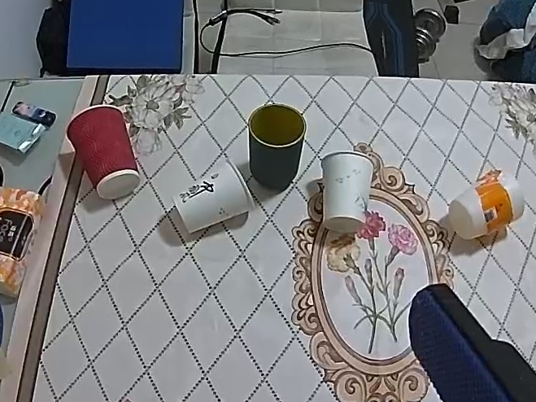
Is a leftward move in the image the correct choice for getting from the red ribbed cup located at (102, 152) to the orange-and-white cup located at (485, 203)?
No
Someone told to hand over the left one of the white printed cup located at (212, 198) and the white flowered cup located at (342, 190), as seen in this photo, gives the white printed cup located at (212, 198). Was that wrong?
No
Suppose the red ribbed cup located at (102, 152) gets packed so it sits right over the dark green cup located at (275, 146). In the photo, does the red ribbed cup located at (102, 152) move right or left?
Right
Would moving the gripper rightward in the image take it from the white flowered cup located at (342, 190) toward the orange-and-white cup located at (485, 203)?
Yes
